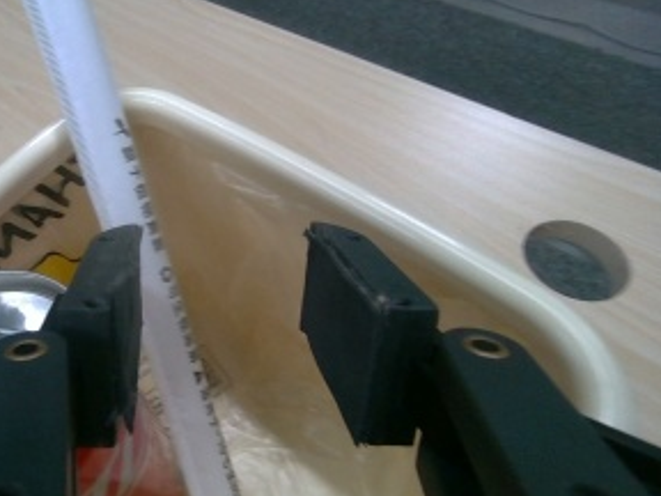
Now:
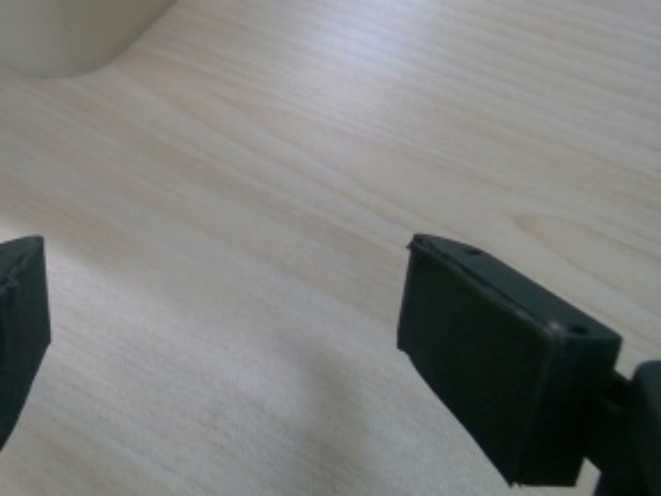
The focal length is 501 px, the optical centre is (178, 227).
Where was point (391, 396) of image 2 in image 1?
out of view
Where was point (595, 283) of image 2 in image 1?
out of view
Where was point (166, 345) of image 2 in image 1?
out of view
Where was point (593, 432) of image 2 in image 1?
on the gripper
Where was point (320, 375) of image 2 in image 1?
out of view
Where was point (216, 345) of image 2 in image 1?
out of view
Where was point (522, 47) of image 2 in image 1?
out of view
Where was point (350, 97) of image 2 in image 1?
out of view
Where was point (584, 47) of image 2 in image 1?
out of view
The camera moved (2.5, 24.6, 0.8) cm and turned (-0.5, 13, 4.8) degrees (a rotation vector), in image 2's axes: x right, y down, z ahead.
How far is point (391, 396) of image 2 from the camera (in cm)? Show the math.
In image 1: out of view, so can't triangulate
Depth by eye: about 12.2 cm
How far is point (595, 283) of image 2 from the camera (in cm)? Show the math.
In image 1: out of view, so can't triangulate
Depth by eye: about 13.9 cm
